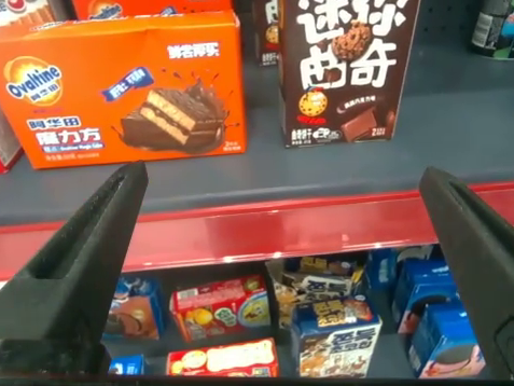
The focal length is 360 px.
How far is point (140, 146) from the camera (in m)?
0.274
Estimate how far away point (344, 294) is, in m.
0.500
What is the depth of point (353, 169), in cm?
26.8
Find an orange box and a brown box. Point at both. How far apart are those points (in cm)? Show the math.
Orange box: pixel (115, 90), depth ≈ 24.6 cm
Brown box: pixel (348, 68), depth ≈ 25.6 cm
Difference in the image plane ≈ 16.5 cm
Depth difference = 25.6 − 24.6 = 1.0 cm
Straight-line distance = √(difference in the image plane² + depth difference²) = √(16.5² + 1.0²) = 16.5 cm
